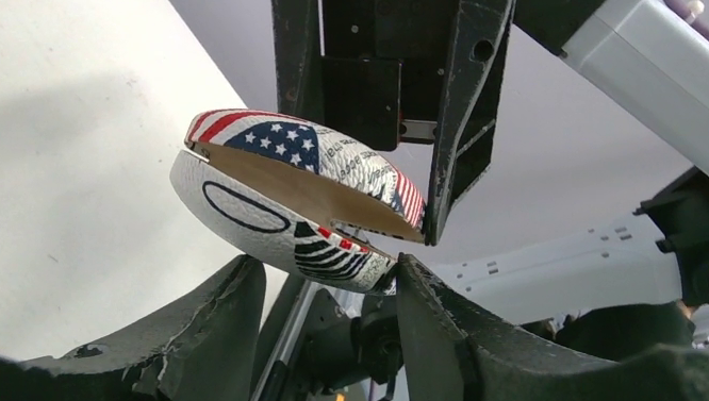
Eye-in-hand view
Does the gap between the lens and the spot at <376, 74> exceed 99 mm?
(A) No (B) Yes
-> B
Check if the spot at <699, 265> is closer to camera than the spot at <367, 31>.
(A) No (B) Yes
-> A
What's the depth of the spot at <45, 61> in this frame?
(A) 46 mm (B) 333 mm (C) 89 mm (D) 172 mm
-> B
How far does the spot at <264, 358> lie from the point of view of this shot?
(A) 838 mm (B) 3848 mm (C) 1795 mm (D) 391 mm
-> D
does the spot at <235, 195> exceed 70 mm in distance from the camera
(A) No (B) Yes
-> B
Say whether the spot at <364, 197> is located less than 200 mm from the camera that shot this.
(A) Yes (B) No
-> A
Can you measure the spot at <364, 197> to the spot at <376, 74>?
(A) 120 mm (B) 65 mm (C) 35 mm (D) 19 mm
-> A
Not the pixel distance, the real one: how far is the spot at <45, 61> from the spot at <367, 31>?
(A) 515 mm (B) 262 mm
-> B
